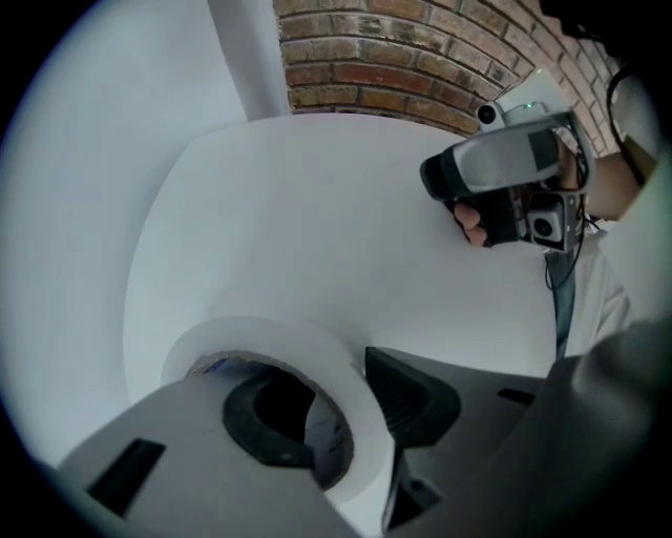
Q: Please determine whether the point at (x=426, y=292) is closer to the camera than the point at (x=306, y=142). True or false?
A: True.
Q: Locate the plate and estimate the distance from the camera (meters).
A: Not visible.
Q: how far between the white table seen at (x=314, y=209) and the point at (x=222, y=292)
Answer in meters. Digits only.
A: 0.119
